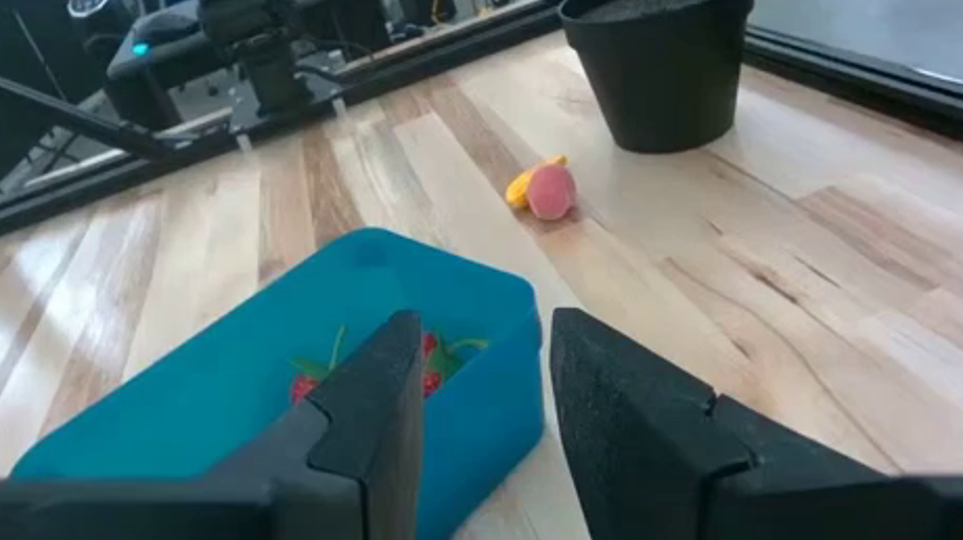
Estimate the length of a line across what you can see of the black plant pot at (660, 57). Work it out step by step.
Physical span ~ 9.5 cm
Opposite edges: (587, 76), (742, 40)
Span in the image = sqrt((742 - 587)**2 + (76 - 40)**2) = 159 px
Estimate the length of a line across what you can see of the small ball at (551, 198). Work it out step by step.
Physical span ~ 3.4 cm
Opposite edges: (551, 166), (551, 220)
Span in the image = 220 - 166 = 54 px
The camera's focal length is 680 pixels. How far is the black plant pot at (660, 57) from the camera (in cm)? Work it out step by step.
Depth = focal length * physical span / span in the image = 680 * 9.5 / 159 = 40.6 cm
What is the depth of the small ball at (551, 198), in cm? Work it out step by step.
Depth = focal length * physical span / span in the image = 680 * 3.4 / 54 = 42.8 cm
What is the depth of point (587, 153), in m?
0.484
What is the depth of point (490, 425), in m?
0.250
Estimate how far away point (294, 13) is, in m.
0.704
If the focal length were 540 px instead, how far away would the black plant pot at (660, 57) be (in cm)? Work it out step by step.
Depth = focal length * physical span / span in the image = 540 * 9.5 / 159 = 32.3 cm
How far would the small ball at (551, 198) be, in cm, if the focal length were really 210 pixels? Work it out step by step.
Depth = focal length * physical span / span in the image = 210 * 3.4 / 54 = 13.2 cm
